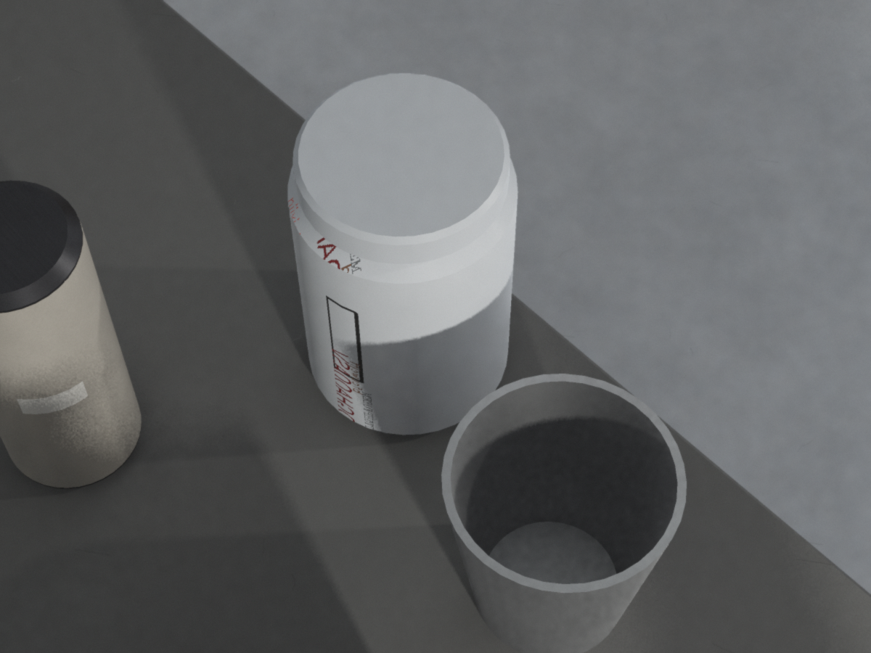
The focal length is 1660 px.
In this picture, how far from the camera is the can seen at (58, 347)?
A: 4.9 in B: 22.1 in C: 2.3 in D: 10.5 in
B
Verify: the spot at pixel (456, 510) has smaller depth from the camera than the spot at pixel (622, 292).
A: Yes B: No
A
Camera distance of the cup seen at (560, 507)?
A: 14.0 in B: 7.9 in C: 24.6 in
C
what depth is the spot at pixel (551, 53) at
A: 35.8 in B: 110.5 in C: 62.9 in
C
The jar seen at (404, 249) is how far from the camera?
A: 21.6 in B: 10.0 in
A
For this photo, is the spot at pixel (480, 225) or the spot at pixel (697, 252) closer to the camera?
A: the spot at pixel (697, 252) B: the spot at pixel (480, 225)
B
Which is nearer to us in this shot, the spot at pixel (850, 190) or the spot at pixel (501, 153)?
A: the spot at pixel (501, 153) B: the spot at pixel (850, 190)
A
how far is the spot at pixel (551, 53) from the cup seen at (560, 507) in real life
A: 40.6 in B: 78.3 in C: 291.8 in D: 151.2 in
A
